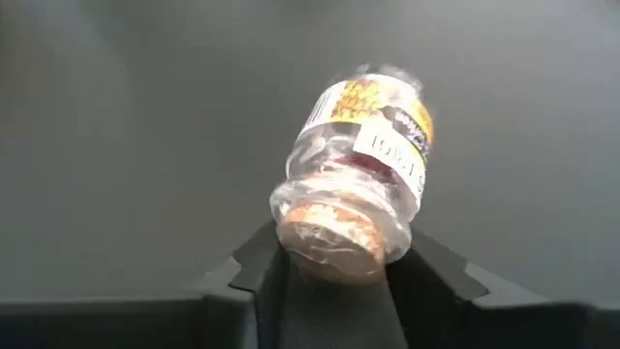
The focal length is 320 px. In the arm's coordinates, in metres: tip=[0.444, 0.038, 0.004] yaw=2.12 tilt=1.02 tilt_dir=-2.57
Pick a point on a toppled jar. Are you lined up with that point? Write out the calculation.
Toppled jar: pixel (354, 174)
Spot straight below the gripper: (341, 228)
Error right in the image: about 0.002 m
Error up in the image: about 0.000 m
Image right, in the arm's axes = (cos(yaw), sin(yaw)) = (cos(2.12), sin(2.12)) = (-0.522, 0.853)
Image up, in the arm's axes = (-sin(yaw), cos(yaw)) = (-0.853, -0.522)
Move = error right * image right + error up * image up = 0.002 * (-0.522, 0.853) + 0.000 * (-0.853, -0.522) = (-0.001, 0.002) m
Target = tip + move = (0.444, 0.038) + (-0.001, 0.002) = (0.443, 0.040) m
Length of the move = sqrt((-0.001)^2 + 0.002^2) = 0.002 m
Lined up (within 0.02 m)? 0.002 < 0.02, so yes
